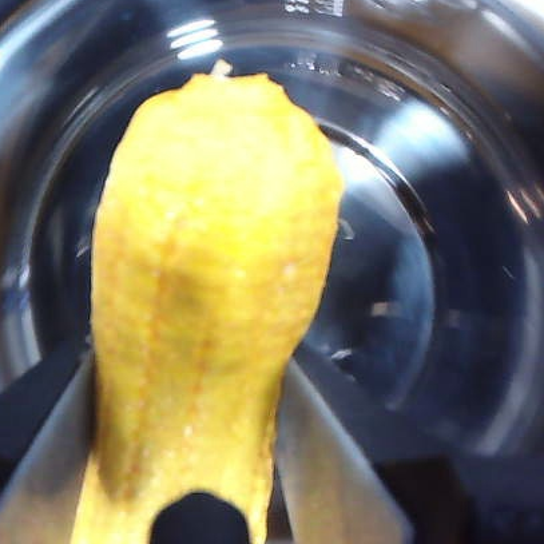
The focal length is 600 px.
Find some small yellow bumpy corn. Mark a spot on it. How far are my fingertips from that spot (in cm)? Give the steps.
Where the fingertips would meet: pixel (197, 365), depth ≈ 12.3 cm
Small yellow bumpy corn: pixel (209, 290), depth ≈ 9.1 cm
Forward = object depth - fingertip depth = 9.1 - 12.3 = -3.2 cm
Right of the fingertips ≈ 0.2 cm
Down from the fingertips ≈ -1.9 cm
Straight-line distance = √(forward² + right² + down²) = √((-3.2)² + 0.2² + (-1.9)²) = 3.7 cm
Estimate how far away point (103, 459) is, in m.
0.10
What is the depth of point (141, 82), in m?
0.22
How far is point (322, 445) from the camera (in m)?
0.09
